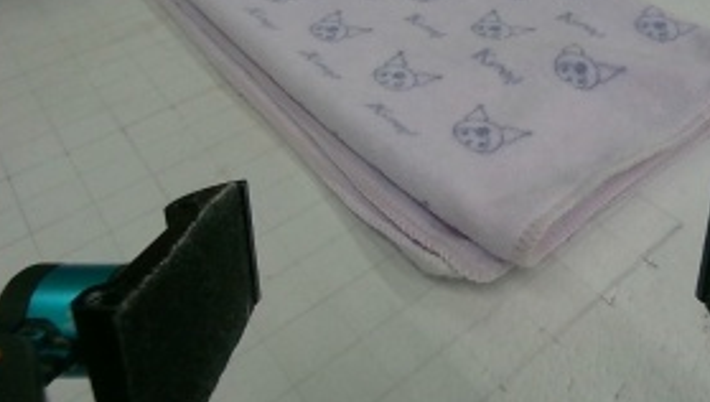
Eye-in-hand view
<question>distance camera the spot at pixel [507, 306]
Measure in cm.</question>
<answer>17.6 cm</answer>
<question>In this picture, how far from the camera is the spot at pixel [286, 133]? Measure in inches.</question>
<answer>9.6 in</answer>
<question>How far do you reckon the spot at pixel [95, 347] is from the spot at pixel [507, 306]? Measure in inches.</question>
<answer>5.4 in</answer>
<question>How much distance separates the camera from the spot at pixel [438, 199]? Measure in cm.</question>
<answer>18.8 cm</answer>
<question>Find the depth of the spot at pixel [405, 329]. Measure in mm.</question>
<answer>175 mm</answer>
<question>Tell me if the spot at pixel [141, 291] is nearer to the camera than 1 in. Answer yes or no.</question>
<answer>no</answer>
